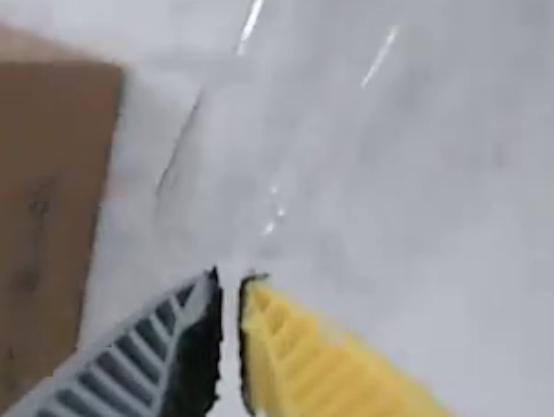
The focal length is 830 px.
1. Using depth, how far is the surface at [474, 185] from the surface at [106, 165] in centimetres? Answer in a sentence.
The surface at [474, 185] and the surface at [106, 165] sit about 11.6 centimeters from each other.
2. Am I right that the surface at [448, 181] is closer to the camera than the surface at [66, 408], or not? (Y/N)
N
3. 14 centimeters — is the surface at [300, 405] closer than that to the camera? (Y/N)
Y
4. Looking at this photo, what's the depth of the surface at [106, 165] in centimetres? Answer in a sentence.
The z-distance from the camera to the surface at [106, 165] is 26.7 centimeters.
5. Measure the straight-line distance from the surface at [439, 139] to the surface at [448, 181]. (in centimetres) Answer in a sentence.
Measured point to point, the surface at [439, 139] and the surface at [448, 181] are 1.2 centimeters apart.
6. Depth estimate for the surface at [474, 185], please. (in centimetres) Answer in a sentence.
The surface at [474, 185] is at a depth of 22.4 centimeters.
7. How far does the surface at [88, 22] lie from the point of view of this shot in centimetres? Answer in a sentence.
The surface at [88, 22] sits 25.8 centimeters from the camera.
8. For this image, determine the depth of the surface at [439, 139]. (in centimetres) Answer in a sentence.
Relative to the camera, the surface at [439, 139] sits at a depth of 22.4 centimeters.
